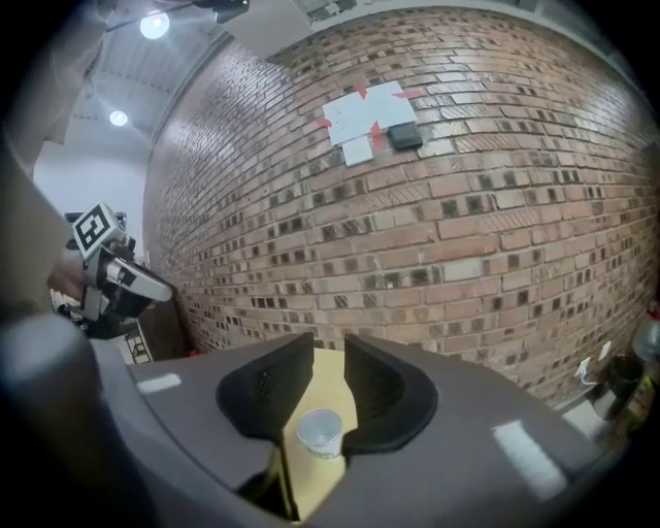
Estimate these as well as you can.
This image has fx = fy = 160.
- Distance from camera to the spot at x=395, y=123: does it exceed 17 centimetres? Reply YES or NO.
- YES.
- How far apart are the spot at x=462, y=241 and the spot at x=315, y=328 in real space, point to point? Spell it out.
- Fifty-eight centimetres.
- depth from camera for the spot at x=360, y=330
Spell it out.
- Fifty centimetres.
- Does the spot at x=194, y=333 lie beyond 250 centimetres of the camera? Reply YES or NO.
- NO.
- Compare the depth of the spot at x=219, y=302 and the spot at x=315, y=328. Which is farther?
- The spot at x=219, y=302.
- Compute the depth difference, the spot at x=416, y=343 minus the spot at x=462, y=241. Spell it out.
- Seven centimetres.
